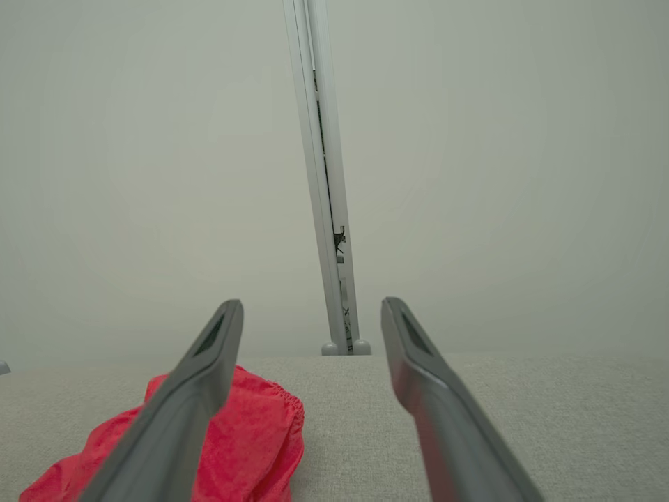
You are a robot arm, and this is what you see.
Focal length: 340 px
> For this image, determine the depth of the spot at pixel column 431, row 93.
roughly 622 mm
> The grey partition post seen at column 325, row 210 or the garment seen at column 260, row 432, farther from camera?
the grey partition post
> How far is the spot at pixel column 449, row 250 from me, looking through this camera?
roughly 690 mm
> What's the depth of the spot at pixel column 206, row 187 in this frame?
roughly 692 mm
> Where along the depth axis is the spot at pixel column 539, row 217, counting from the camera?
roughly 650 mm
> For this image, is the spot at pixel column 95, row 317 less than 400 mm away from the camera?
no
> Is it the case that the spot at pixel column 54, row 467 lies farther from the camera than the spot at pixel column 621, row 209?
no
